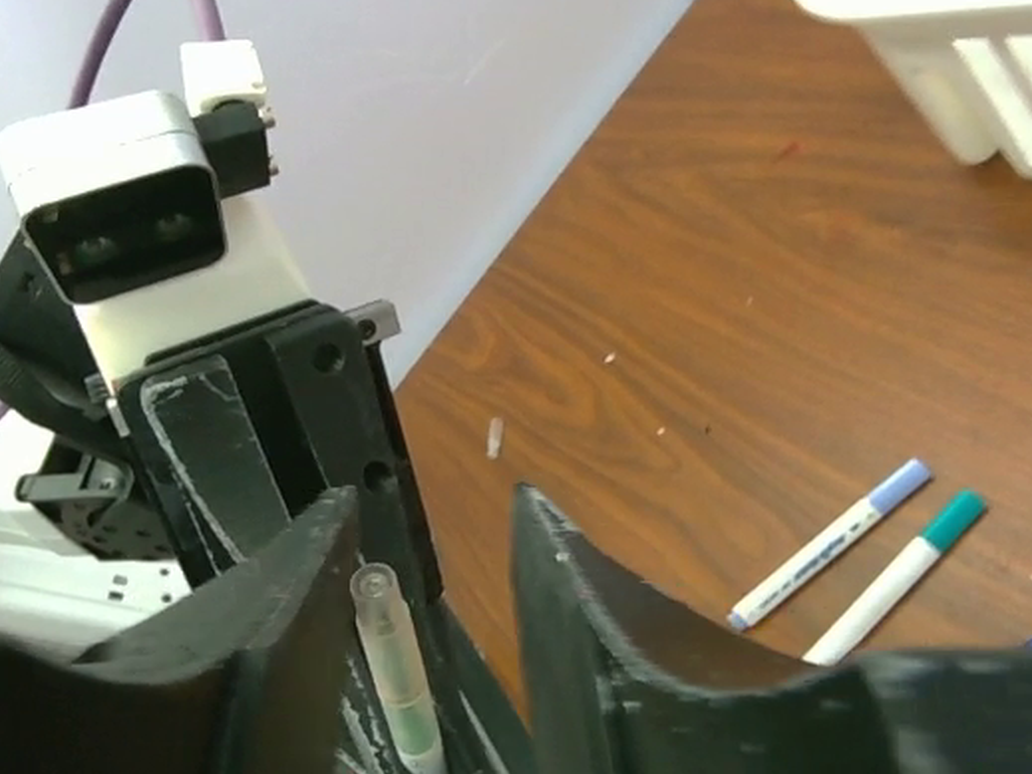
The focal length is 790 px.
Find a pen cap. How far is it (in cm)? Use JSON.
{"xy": [967, 504], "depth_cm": 35.4}
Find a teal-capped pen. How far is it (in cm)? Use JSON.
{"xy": [919, 556], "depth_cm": 35.8}
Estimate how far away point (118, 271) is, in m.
0.189
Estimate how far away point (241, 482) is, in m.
0.189
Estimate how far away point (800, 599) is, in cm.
39.7
